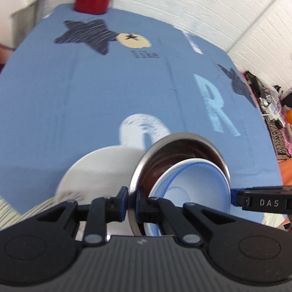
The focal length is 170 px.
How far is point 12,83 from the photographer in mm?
239

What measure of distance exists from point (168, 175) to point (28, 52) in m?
0.414

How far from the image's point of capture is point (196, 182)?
0.594 ft

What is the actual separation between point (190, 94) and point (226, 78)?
28.5 centimetres

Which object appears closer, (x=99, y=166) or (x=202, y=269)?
(x=202, y=269)

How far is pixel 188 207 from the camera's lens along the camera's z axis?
91 mm

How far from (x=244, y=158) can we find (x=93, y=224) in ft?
1.467

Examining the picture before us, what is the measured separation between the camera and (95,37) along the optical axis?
1.259 feet

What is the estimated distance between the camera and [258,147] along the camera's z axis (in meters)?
0.460

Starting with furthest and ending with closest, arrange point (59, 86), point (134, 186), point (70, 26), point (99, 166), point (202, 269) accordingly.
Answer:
point (70, 26), point (59, 86), point (99, 166), point (134, 186), point (202, 269)

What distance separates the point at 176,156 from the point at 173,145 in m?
0.018

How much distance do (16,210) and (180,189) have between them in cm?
22.8

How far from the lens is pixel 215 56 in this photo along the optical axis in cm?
64.8

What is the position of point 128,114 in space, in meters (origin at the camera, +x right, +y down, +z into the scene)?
(-0.034, -0.060, 0.312)

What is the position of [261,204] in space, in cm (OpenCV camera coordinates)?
(11.0, 5.6, 12.5)

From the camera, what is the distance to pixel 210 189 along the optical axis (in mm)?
180

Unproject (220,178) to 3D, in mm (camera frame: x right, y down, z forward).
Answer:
(85, 36, 176)

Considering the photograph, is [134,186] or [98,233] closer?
[98,233]

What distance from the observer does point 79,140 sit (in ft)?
0.836

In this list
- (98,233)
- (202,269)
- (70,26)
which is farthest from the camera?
(70,26)

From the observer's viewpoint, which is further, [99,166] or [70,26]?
[70,26]

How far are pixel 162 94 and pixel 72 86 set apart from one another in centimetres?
19.8

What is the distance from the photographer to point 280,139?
789 mm
